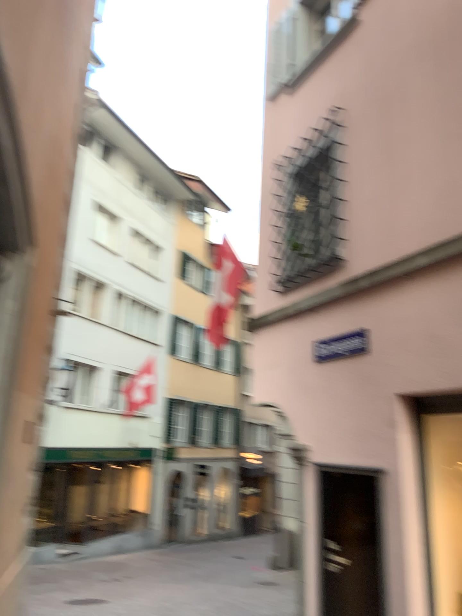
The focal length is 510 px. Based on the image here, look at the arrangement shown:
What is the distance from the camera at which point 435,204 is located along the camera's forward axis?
12.6 ft

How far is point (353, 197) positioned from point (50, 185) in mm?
2825

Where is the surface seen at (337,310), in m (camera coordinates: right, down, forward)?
(0.98, 0.04, 4.82)

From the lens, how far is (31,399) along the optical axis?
330cm

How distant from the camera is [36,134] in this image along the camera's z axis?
2.57 meters

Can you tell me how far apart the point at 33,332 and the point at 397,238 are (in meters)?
2.84

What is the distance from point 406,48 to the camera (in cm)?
443

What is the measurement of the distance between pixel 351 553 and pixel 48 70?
158 inches

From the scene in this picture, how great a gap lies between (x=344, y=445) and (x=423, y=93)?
298 cm

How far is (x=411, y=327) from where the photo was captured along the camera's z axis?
393 cm

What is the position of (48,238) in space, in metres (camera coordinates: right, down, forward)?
(-1.10, -0.41, 3.08)

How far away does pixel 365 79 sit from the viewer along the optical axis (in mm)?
4922

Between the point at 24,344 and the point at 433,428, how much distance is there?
2992 millimetres

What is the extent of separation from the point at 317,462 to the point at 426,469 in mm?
1029

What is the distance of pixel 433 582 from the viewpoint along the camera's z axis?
3811 mm

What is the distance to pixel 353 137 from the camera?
4938 millimetres

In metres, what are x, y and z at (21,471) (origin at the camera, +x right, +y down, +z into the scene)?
(-1.34, 1.05, 3.27)

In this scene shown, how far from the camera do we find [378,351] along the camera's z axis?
13.8ft
